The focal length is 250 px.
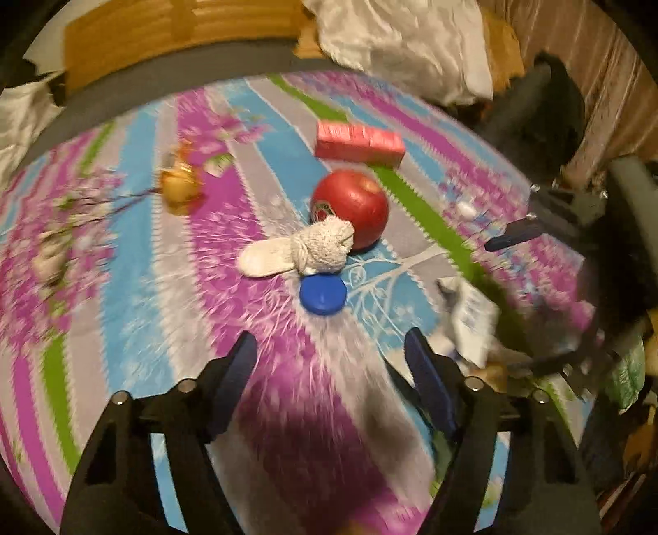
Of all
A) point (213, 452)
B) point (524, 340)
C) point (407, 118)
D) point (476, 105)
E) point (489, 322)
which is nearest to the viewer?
point (213, 452)

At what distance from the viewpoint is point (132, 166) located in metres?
0.268

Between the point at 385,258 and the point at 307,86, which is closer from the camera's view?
the point at 385,258

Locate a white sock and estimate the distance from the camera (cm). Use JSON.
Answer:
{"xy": [304, 251], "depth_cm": 20.6}

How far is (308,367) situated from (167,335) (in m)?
0.116

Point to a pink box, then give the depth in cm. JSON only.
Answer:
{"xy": [360, 139], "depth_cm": 32.4}

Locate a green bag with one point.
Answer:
(625, 370)

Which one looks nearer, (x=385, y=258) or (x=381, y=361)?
(x=381, y=361)

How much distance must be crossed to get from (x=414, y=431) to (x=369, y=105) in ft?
2.001

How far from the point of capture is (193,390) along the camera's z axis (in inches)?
2.82

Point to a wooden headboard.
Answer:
[185,37]

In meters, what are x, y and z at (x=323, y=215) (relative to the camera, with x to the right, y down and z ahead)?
(-0.007, -0.051, 0.224)

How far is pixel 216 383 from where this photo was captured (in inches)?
3.10

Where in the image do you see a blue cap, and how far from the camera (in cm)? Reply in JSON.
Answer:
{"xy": [323, 294], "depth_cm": 20.3}

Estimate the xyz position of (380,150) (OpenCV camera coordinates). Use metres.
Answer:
(0.071, -0.174, 0.328)

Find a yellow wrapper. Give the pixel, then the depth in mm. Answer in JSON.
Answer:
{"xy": [178, 187], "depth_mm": 227}

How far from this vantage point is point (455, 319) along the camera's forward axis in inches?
6.17

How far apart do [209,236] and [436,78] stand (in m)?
1.271

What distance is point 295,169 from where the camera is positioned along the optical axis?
1.017 ft

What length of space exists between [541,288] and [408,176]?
0.261 meters

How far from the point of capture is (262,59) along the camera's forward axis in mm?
663

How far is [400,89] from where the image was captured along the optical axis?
0.640 metres

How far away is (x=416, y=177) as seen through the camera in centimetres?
34.5
